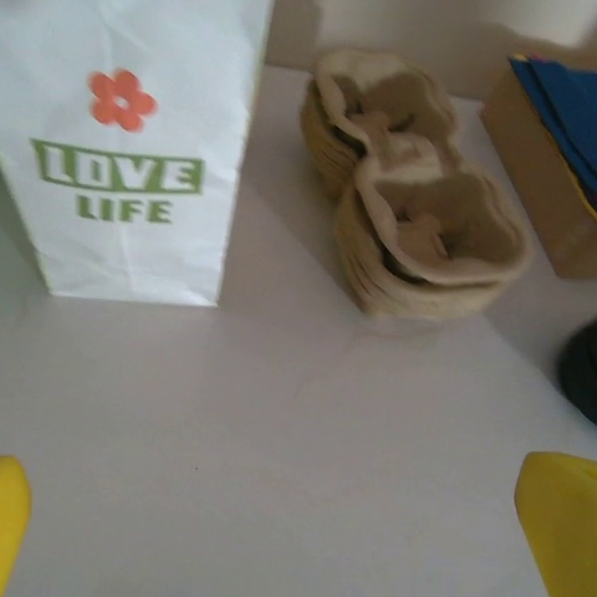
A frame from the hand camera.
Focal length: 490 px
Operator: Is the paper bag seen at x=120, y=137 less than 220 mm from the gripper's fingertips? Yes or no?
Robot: Yes
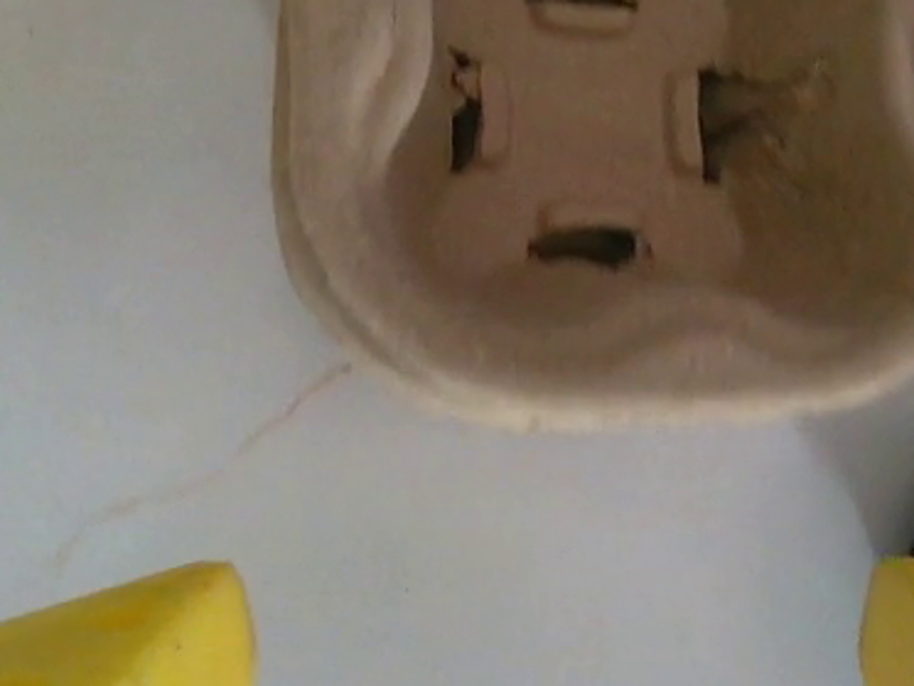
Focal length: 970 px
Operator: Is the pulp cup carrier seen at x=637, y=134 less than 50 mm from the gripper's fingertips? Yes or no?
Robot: No
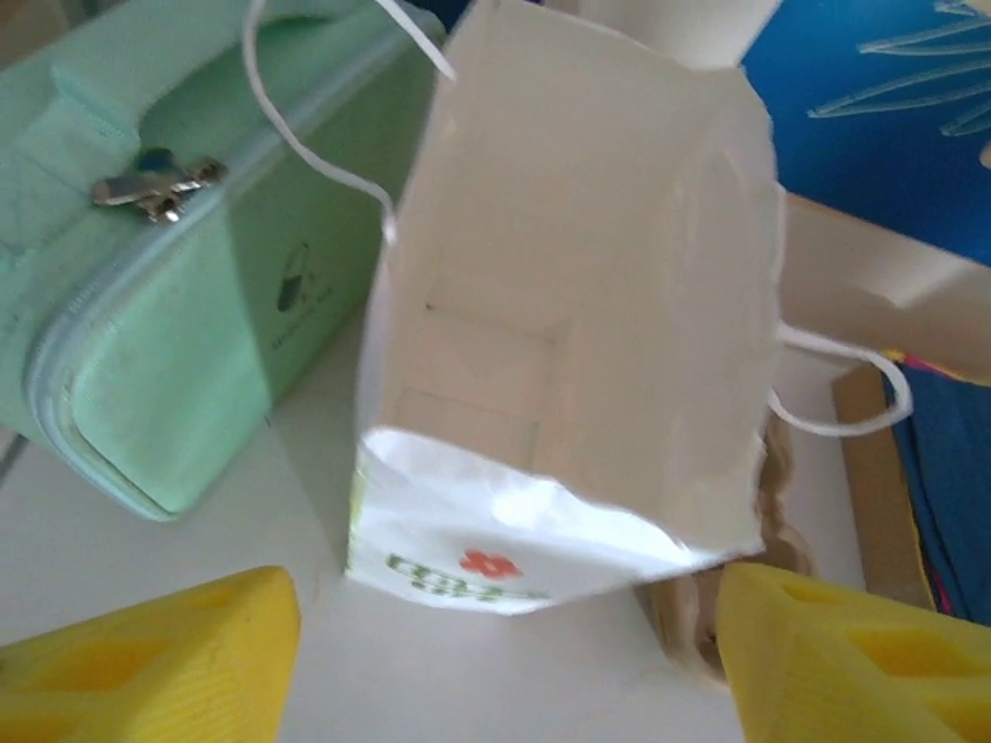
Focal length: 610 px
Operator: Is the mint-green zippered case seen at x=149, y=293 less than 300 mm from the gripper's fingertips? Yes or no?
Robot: Yes
